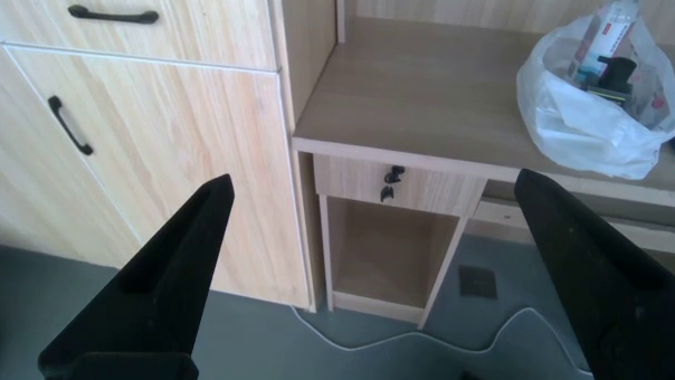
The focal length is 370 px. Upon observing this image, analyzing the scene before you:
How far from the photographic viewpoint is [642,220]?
55.3cm

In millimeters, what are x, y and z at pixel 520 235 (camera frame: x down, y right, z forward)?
(135, 540, 1082)

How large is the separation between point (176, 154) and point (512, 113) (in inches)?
21.14

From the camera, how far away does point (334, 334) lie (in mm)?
927

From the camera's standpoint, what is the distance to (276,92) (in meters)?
0.482

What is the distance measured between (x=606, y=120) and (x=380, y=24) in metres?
0.463

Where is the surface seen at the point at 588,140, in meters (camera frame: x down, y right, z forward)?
(-0.061, 0.306, 0.448)

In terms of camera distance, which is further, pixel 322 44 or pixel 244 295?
pixel 244 295

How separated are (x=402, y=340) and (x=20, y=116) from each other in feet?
2.984

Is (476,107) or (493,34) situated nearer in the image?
(476,107)

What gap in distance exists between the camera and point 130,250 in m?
0.870

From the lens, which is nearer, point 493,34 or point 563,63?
point 563,63

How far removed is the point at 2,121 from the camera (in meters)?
0.621

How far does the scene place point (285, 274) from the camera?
0.807 meters

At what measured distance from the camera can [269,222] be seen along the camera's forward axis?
684 mm

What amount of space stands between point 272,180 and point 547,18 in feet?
1.987

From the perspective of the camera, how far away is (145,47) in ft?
1.539

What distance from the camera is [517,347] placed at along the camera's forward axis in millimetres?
912

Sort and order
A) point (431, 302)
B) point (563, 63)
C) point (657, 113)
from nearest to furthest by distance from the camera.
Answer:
1. point (657, 113)
2. point (563, 63)
3. point (431, 302)

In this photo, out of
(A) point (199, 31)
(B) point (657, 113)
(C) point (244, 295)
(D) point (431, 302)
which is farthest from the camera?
(C) point (244, 295)

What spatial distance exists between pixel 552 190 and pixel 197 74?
0.472m

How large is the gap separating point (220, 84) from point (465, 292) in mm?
828

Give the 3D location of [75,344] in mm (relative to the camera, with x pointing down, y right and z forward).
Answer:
(30, -50, 69)
